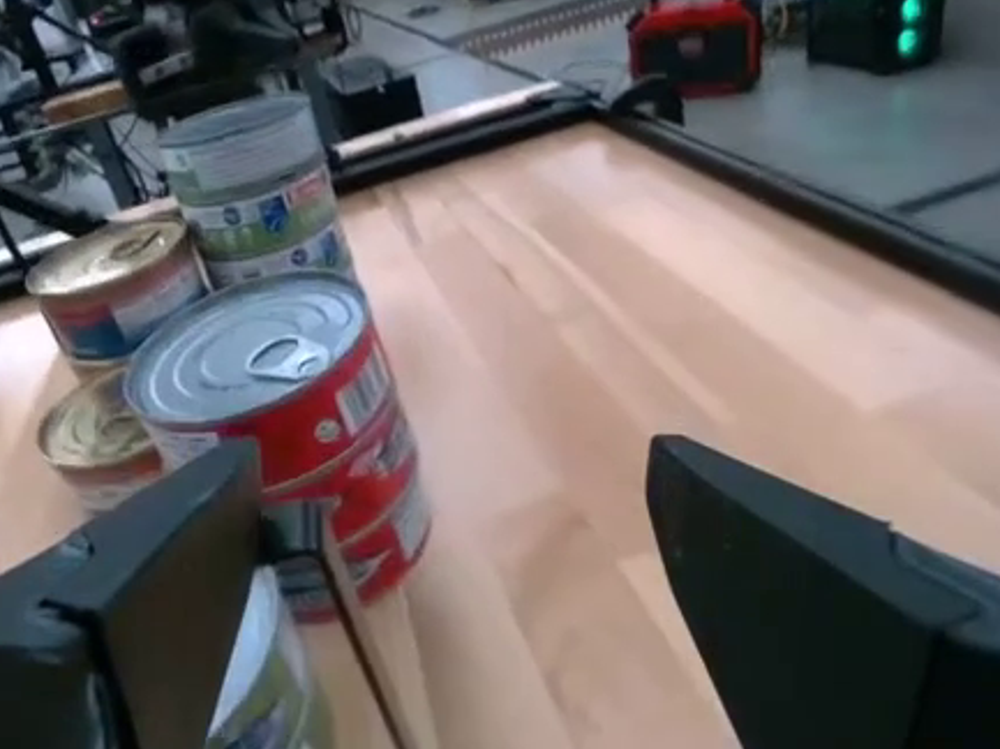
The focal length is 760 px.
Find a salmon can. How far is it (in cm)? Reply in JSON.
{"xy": [259, 371], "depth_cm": 24.9}
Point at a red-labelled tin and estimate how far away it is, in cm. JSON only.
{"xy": [361, 479], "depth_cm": 25.6}
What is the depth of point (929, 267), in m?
0.430
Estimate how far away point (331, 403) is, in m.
0.242
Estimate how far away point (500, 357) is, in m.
0.449
